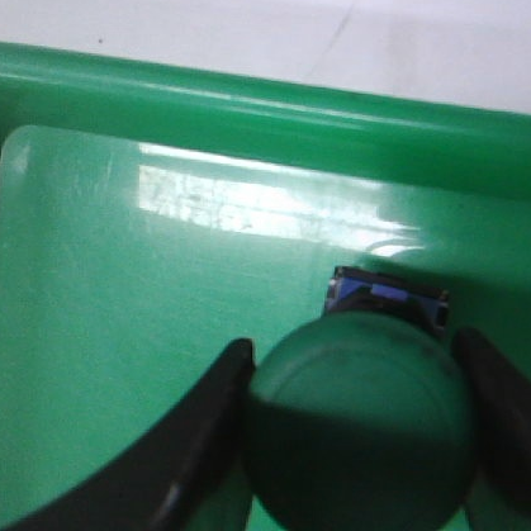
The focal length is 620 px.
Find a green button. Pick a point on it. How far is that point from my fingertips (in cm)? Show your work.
Where the fingertips would meet: pixel (364, 383), depth ≈ 11.7 cm
Green button: pixel (361, 422), depth ≈ 9.9 cm
Forward = object depth - fingertip depth = 9.9 - 11.7 = -1.8 cm
Right of the fingertips ≈ -0.1 cm
Down from the fingertips ≈ 0.1 cm
Total distance = sqrt(forward^2 + right^2 + down^2) = sqrt((-1.8)^2 + (-0.1)^2 + 0.1^2) = 1.8 cm
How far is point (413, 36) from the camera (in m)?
0.177
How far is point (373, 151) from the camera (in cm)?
16.3
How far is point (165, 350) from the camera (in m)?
0.193
